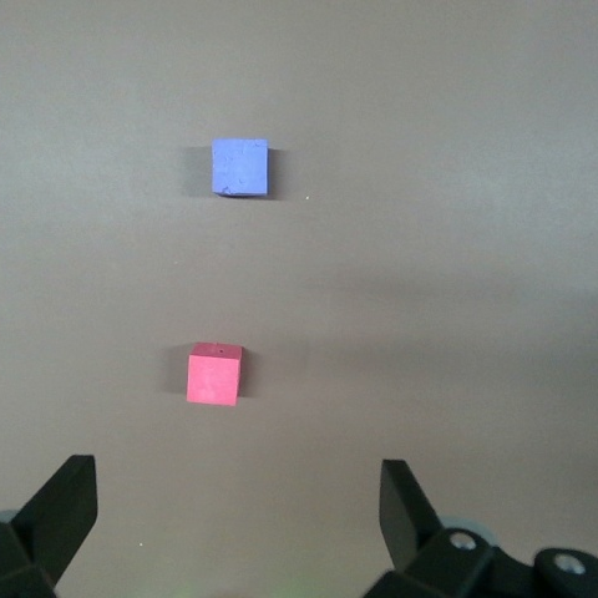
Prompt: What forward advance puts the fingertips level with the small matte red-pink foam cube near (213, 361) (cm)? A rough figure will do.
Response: 41

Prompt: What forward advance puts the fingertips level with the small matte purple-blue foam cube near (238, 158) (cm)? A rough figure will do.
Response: 39

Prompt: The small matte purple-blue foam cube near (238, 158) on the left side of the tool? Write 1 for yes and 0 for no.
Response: 1

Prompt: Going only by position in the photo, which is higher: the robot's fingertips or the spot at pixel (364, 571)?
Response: the robot's fingertips

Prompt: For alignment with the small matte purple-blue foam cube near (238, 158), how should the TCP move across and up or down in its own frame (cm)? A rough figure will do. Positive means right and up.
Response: -2, 19

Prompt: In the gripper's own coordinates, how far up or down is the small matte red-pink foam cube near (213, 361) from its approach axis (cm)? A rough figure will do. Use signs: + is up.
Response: -4

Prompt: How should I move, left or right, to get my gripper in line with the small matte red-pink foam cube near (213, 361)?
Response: left

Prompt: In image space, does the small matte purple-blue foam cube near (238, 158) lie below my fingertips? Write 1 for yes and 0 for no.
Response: 0

